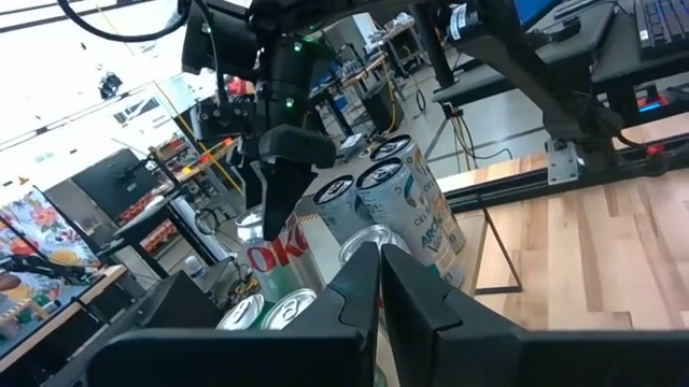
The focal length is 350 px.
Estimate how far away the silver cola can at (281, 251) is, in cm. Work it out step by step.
Real size: about 6.1 cm
Opposite edges: (249, 265), (306, 241)
Apparent size = sqrt((306 - 249)^2 + (265 - 241)^2) = 62 px
Distance from the camera = focal length * real size / apparent size = 350 * 6.1 / 62 = 34.4 cm
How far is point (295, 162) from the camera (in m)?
0.319
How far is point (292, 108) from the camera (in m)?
0.350
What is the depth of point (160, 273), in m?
3.019
